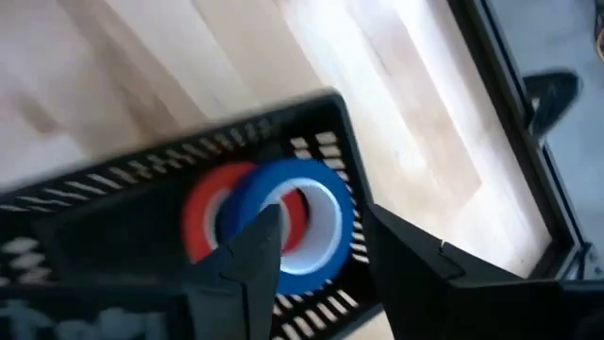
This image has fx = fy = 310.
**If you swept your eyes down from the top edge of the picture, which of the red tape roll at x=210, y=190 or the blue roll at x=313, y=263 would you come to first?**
the red tape roll

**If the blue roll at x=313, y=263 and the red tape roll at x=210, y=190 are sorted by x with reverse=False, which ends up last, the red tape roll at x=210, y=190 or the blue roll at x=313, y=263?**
the blue roll

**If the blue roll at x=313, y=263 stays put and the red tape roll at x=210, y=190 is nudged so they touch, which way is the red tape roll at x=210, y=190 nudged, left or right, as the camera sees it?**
right

